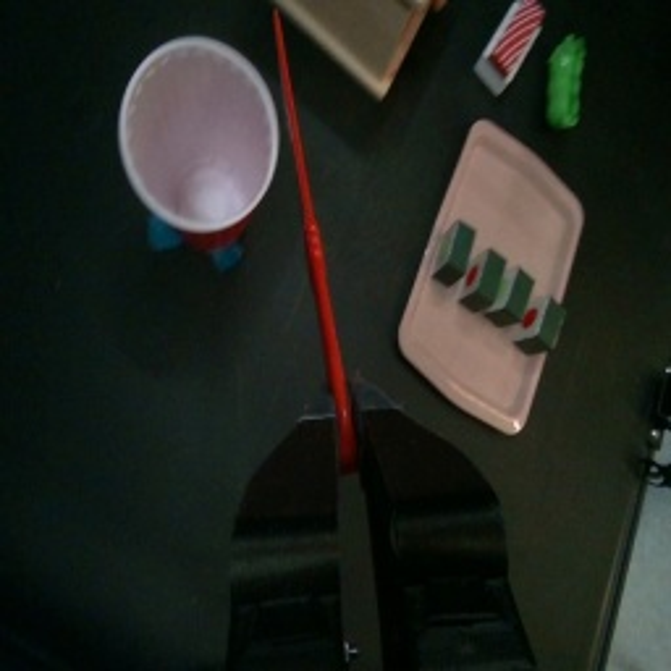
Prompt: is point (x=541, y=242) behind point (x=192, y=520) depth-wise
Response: Yep

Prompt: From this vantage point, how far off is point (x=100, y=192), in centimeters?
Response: 34.4cm

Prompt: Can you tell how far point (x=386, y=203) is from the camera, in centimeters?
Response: 39.7cm

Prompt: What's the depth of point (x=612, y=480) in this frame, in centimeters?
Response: 41.6cm

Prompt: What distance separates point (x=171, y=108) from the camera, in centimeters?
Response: 28.4cm

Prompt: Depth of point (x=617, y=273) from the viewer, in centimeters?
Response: 44.7cm

